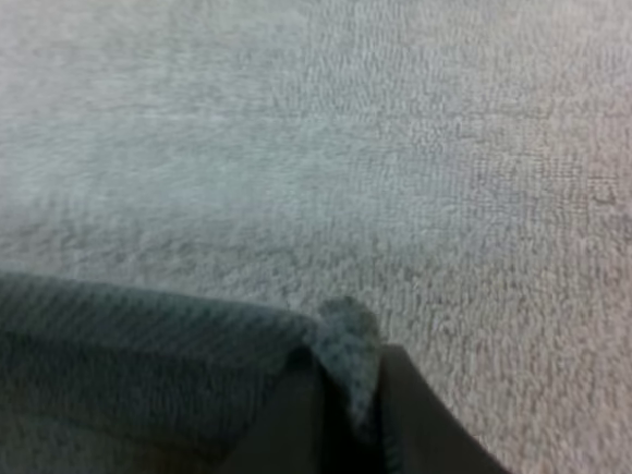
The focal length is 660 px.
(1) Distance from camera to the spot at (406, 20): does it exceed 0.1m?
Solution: yes
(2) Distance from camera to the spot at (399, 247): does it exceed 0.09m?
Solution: yes
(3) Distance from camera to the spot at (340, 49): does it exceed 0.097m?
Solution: yes
